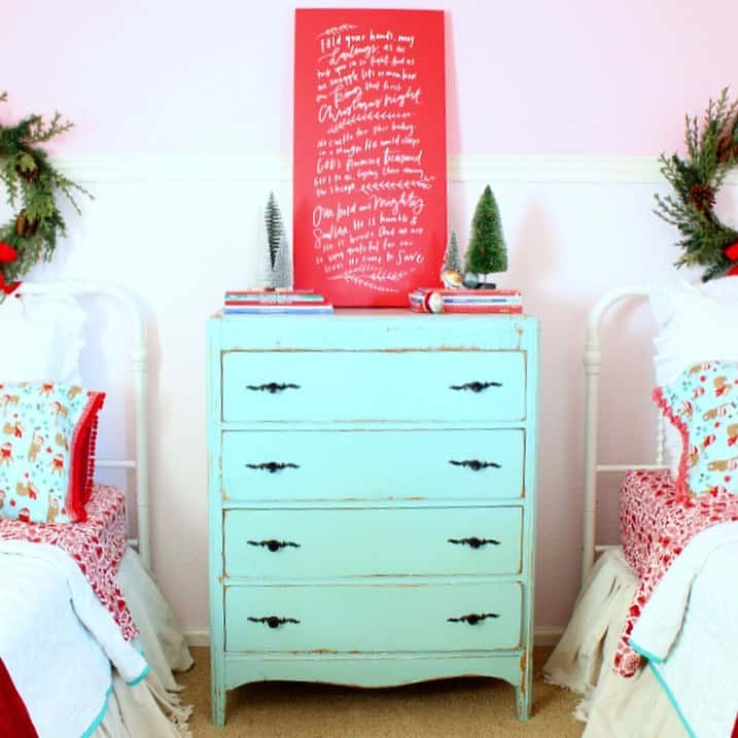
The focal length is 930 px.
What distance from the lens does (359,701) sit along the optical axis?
2.38m

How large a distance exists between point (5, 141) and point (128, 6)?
1.61 ft

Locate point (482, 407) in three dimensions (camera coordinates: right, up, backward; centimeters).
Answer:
(27, -9, -218)

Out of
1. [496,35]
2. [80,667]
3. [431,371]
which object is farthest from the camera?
[496,35]

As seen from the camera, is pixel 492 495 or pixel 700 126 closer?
pixel 492 495

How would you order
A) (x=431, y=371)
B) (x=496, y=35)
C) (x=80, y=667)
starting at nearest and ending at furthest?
(x=80, y=667), (x=431, y=371), (x=496, y=35)

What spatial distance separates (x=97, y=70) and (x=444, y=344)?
1240mm

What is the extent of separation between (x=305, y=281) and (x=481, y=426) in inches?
27.9

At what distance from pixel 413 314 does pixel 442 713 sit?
100 centimetres

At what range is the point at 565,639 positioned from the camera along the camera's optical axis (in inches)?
98.7

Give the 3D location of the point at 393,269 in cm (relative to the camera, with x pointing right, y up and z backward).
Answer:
(7, 28, -259)

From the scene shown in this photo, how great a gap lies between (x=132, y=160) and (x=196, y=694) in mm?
1439

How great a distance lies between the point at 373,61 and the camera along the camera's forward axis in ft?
8.36

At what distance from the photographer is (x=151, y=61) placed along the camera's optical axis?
2.54 meters

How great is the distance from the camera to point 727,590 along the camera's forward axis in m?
1.75

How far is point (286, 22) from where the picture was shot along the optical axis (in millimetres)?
2541

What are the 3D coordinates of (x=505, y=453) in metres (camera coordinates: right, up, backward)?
(0.32, -0.20, -2.20)

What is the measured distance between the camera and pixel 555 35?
8.39 ft

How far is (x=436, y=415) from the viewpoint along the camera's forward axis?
2.18 meters

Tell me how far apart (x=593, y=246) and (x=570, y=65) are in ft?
1.65

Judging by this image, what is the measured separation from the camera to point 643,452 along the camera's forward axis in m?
2.71
